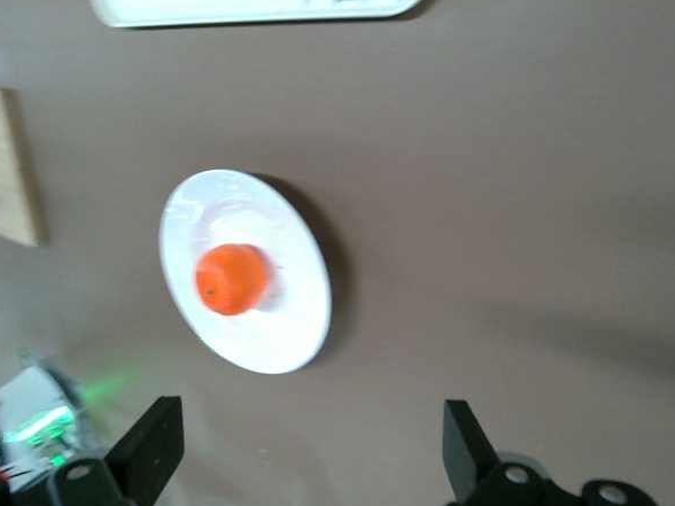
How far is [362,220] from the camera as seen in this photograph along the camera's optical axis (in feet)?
1.335

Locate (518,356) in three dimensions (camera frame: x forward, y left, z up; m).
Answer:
(0.370, -0.152, -0.087)

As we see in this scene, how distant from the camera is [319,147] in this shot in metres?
0.405

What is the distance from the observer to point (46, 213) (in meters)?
0.693

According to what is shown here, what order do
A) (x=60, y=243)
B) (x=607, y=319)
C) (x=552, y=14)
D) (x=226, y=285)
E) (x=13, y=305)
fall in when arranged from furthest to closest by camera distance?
(x=13, y=305), (x=60, y=243), (x=226, y=285), (x=607, y=319), (x=552, y=14)

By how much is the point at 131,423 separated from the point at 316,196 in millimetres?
596

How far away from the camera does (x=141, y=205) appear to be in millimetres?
564

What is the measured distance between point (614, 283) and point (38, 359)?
1.006 metres

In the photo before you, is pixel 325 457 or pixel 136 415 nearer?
pixel 325 457

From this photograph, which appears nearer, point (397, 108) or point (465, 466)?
point (465, 466)

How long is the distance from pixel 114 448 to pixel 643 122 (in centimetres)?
32.8

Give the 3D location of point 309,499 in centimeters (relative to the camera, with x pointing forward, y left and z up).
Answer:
(57.7, 3.6, -32.1)

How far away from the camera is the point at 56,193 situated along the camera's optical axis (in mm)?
659

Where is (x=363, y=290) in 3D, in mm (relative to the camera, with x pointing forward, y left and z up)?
(431, -25, -37)

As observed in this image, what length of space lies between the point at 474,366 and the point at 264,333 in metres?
0.228

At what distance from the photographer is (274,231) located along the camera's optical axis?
44.9 cm

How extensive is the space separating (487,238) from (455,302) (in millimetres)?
66

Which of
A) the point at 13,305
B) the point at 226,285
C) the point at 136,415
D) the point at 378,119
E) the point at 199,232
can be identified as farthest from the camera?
the point at 13,305

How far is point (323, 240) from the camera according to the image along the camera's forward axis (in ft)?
1.434

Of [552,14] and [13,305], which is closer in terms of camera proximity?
[552,14]

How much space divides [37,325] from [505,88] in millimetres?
905

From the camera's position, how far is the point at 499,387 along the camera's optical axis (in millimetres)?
387

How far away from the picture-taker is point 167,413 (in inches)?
5.40
